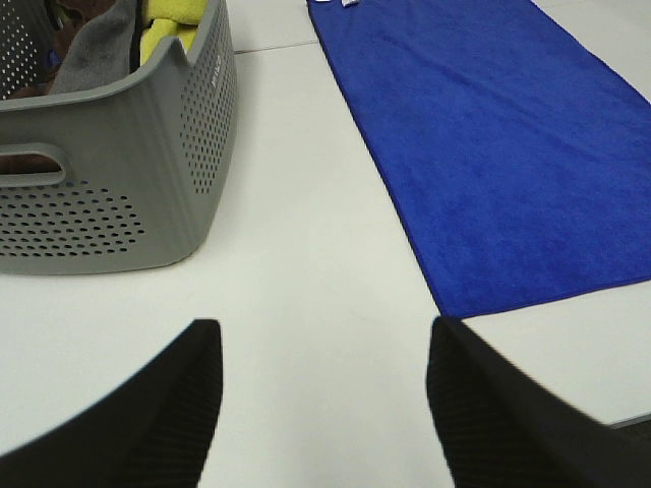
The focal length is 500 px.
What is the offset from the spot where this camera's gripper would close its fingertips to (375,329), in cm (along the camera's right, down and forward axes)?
(4.2, 5.6, 28.6)

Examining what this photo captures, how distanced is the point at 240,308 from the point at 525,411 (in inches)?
14.28

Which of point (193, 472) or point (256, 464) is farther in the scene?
point (256, 464)

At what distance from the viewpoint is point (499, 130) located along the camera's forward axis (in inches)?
22.16

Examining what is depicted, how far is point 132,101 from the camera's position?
31.5 centimetres

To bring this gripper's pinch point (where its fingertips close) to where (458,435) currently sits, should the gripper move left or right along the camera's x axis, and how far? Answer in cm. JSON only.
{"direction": "right", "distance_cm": 2.7}

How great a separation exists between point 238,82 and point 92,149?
13.60 inches

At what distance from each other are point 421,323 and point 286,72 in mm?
397

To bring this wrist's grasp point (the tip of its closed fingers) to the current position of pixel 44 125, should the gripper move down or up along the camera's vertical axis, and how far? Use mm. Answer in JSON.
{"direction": "up", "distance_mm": 91}

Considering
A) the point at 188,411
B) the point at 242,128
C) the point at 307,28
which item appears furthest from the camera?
the point at 307,28

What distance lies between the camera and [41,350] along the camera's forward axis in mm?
405

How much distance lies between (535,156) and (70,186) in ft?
1.449

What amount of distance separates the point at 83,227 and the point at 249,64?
1.201 ft

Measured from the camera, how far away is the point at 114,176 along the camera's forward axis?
353 millimetres

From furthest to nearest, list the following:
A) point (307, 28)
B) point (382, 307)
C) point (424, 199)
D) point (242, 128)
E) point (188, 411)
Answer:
point (307, 28) > point (242, 128) > point (424, 199) > point (382, 307) > point (188, 411)

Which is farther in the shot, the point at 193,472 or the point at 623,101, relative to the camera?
the point at 623,101

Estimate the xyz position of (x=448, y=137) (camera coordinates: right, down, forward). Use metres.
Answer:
(0.138, -0.093, 0.558)

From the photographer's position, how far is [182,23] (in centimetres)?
48.7

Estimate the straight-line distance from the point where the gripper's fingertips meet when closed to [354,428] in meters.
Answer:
0.262

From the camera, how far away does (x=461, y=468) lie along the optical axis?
0.100 metres

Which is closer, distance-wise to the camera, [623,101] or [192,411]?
[192,411]

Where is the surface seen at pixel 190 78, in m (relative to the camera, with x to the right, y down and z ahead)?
(-0.103, -0.111, 0.392)

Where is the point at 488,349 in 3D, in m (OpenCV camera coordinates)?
(0.033, 0.025, 0.101)

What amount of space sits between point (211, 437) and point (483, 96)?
1.883 ft

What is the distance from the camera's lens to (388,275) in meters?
0.441

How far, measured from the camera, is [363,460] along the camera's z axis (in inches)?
13.45

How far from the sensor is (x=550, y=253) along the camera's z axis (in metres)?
0.449
